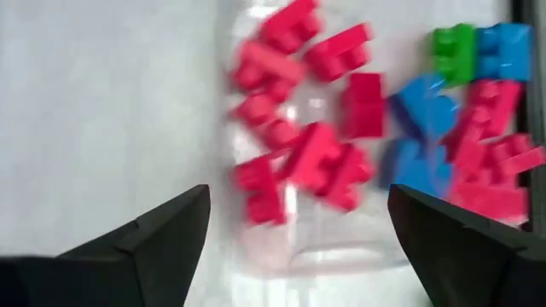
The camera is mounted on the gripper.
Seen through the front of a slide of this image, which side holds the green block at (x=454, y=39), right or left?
right
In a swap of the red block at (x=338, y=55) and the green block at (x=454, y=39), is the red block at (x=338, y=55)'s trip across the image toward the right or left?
right
